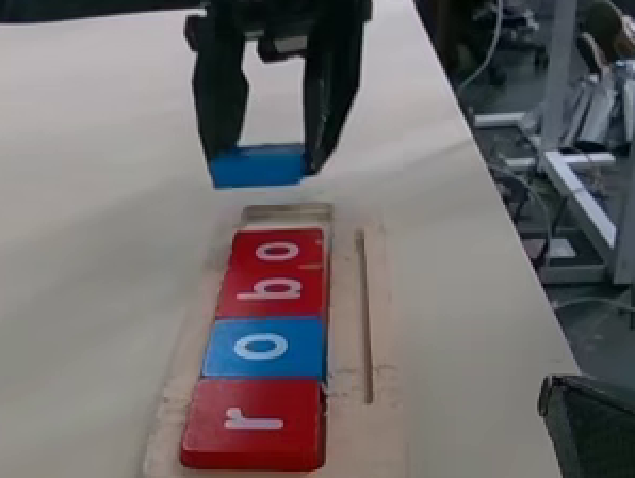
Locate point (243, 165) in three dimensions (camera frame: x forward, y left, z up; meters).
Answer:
(0.328, 0.029, 0.028)

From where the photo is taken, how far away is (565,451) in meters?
0.10

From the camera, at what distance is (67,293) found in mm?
281

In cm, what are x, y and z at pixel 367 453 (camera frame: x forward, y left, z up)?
(18.9, -1.1, -4.9)

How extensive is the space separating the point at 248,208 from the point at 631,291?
142.0cm

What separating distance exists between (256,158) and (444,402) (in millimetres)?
143

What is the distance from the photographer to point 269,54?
339mm

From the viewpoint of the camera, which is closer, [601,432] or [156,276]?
[601,432]

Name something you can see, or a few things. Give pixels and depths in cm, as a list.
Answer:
- long pale wooden tray (380,468): 18.5 cm

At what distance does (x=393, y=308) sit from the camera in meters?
0.26

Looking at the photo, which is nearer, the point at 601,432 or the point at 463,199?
the point at 601,432

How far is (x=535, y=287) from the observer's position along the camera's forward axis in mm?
274

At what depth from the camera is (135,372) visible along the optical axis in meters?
0.24

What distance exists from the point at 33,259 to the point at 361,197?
12.5cm

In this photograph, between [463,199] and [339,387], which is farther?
[463,199]

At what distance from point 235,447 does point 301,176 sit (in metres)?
0.16

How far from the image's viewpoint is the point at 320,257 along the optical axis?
27.6 cm

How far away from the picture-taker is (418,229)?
1.013 ft
